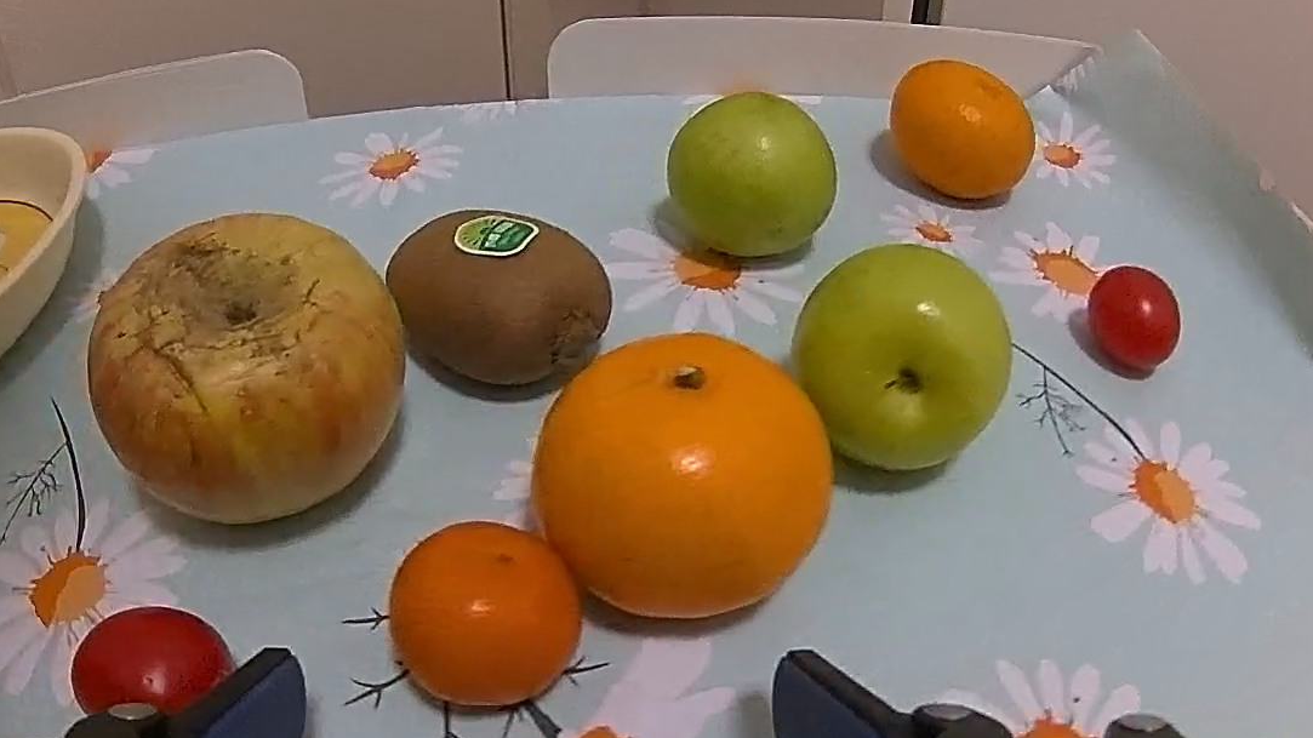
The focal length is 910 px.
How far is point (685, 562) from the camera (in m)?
0.164
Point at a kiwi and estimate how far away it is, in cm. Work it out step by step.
Location: (496, 314)
Endpoints: (458, 372), (535, 218)
Apparent size = sqrt((535 - 458)^2 + (372 - 218)^2) = 172 px
Real size ≈ 4.5 cm
Depth = focal length * real size / apparent size = 910 * 4.5 / 172 = 23.8 cm
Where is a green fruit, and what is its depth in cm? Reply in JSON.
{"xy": [752, 171], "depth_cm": 25.2}
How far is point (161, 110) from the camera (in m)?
0.352
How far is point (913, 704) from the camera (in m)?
0.171
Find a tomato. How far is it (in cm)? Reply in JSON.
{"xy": [1129, 308], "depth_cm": 22.8}
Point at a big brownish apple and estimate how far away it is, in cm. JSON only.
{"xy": [247, 352], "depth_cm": 17.4}
